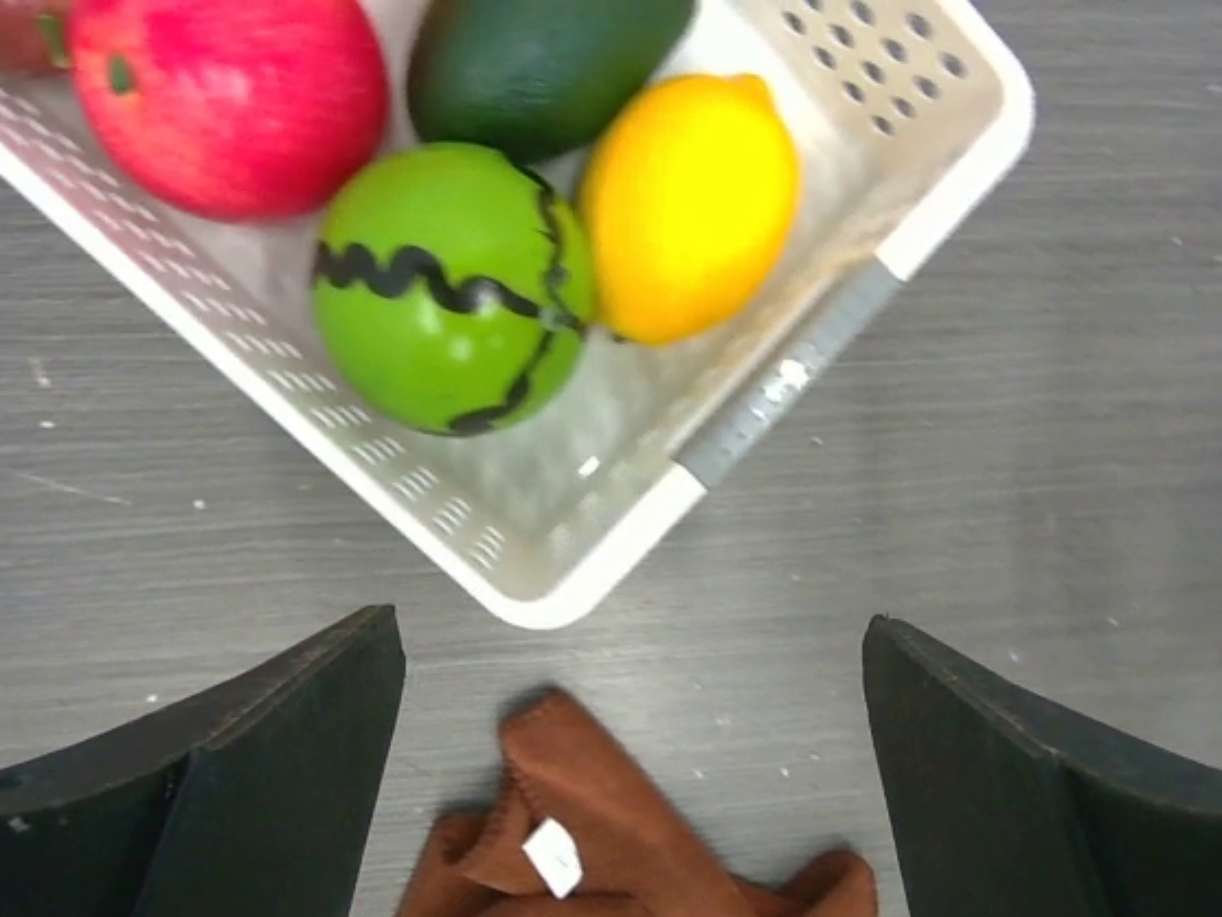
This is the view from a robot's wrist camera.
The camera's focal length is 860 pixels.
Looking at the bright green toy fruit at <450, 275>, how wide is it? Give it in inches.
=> That'd be about 2.9 in.
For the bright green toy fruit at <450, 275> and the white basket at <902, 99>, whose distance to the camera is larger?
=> Looks like the white basket.
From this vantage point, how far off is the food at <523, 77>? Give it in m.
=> Roughly 0.240 m.
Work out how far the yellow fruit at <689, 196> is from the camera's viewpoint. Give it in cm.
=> Around 24.8 cm.
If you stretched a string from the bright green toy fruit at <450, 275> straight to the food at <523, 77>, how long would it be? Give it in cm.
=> About 6.9 cm.
